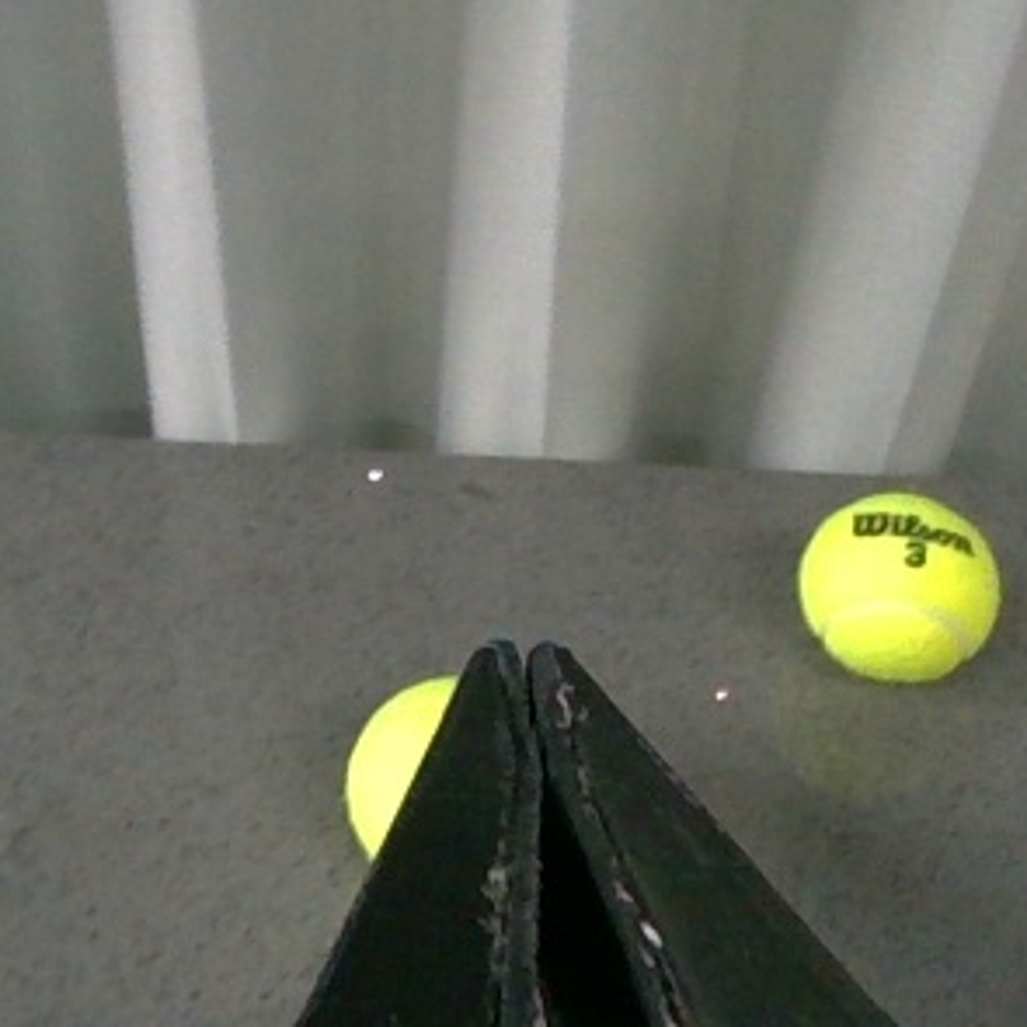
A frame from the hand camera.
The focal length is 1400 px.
Would a 11 cm slot accommodate the tennis ball at (899, 576) widthwise?

yes

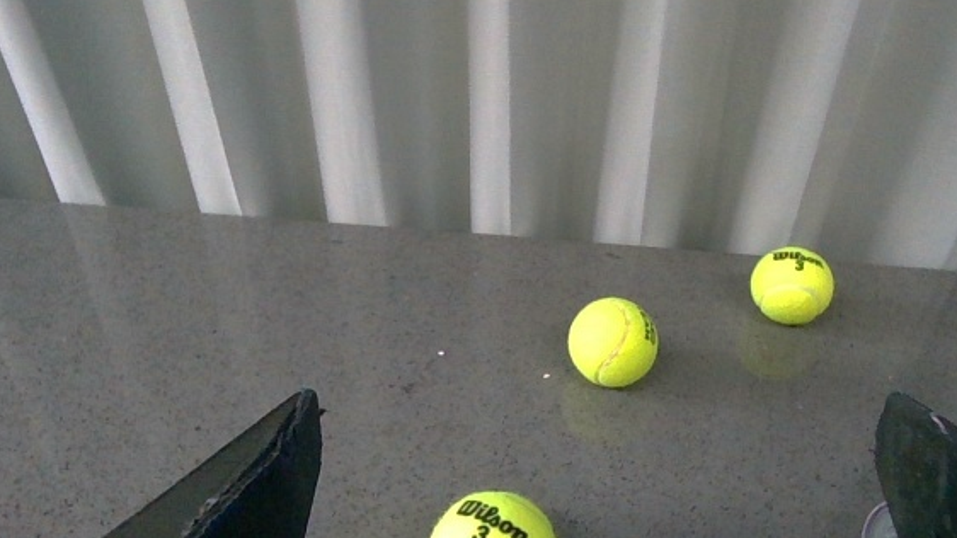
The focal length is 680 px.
Would a 3 cm slot accommodate the yellow ball at (790, 280) widthwise?

no

